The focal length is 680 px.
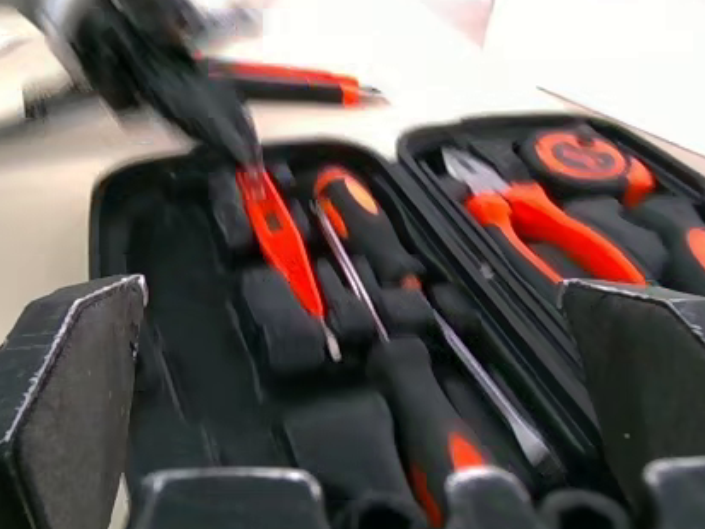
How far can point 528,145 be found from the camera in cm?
36.7

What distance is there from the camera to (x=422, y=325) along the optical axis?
252mm

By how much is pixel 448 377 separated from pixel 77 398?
0.18 metres

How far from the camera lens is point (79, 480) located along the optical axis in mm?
69

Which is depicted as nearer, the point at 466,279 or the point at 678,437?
the point at 678,437

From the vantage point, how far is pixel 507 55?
1.694ft

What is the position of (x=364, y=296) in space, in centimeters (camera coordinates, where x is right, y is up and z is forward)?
(0.5, -1.2, 26.2)

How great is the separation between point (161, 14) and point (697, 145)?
338 millimetres

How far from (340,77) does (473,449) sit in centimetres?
31.6

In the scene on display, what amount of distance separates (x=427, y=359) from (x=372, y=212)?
8.9cm

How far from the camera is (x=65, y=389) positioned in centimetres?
6.7

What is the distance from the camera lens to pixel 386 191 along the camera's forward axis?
32.5 centimetres

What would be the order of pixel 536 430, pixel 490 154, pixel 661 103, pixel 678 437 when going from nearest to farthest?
pixel 678 437
pixel 536 430
pixel 490 154
pixel 661 103

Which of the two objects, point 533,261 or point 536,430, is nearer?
point 536,430

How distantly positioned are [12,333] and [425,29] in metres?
0.57

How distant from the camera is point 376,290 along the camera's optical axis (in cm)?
26.8

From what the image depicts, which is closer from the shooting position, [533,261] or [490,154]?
[533,261]

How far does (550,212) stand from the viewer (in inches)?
12.27

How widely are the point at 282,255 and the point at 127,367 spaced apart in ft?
0.60

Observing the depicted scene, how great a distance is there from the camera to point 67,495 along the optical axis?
6.6 centimetres

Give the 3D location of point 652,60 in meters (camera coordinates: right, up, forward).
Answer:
(0.192, 0.131, 0.446)

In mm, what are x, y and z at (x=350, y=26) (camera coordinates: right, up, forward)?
(-1, 205, 586)

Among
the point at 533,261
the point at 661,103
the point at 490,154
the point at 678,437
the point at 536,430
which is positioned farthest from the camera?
the point at 661,103
